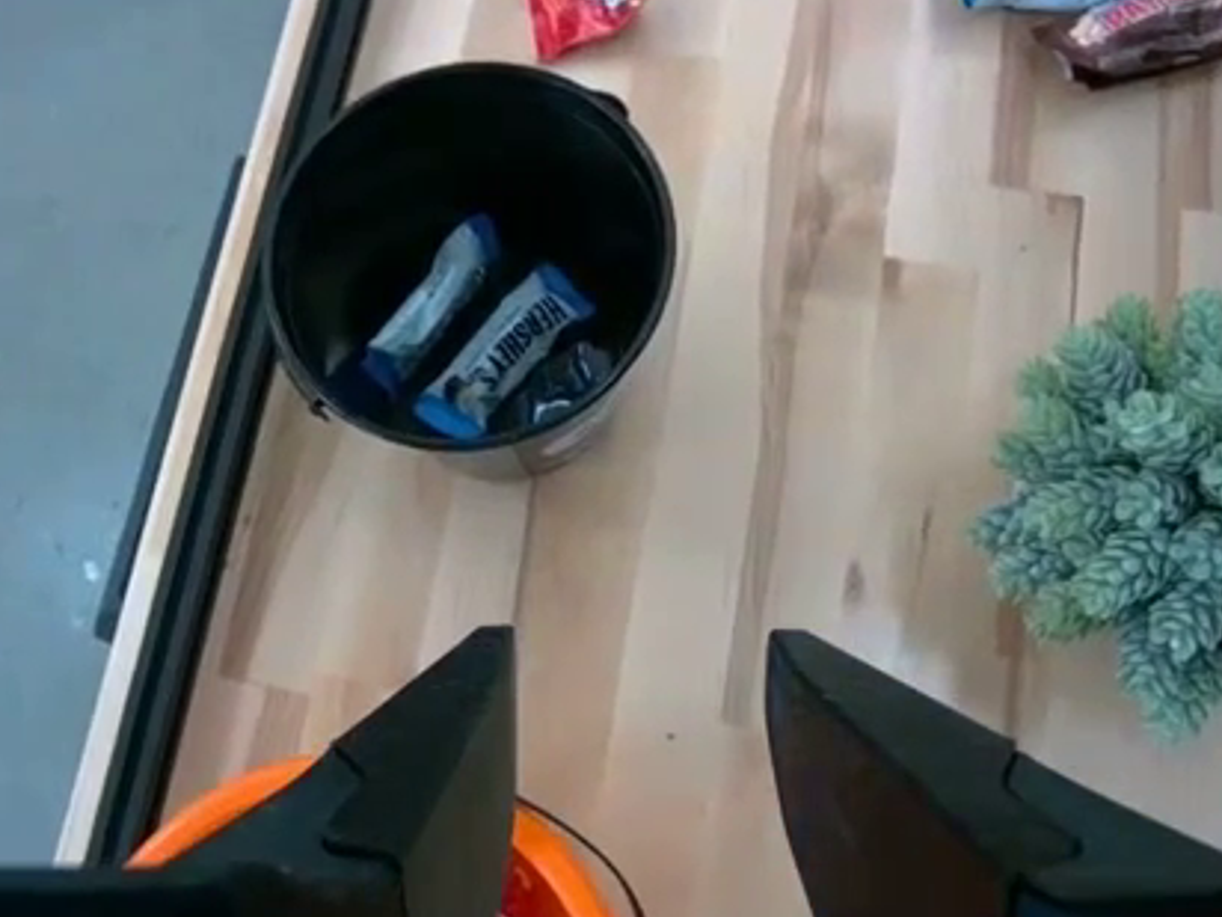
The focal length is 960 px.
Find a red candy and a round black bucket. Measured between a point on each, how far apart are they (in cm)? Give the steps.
Red candy: pixel (585, 13), depth ≈ 47.1 cm
Round black bucket: pixel (484, 137), depth ≈ 38.4 cm
Offset in the image plane ≈ 10.4 cm
Depth offset = 47.1 - 38.4 = 8.7 cm
Straight-line distance = √(offset in the image plane² + depth offset²) = √(10.4² + 8.7²) = 13.6 cm
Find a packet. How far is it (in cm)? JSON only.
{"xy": [544, 304], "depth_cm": 42.5}
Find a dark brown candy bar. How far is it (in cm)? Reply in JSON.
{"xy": [1164, 31], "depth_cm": 43.9}
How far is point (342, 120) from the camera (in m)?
0.348
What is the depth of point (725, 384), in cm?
43.9
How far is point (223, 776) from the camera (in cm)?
41.6
